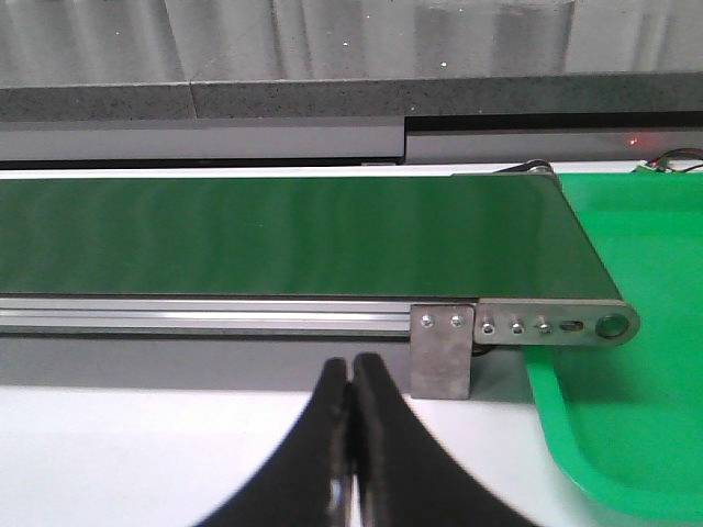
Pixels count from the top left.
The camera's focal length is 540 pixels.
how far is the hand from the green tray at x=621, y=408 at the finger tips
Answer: approximately 24.1 centimeters
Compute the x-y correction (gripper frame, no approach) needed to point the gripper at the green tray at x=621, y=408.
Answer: right: 14.6 centimeters / down: 11.6 centimeters
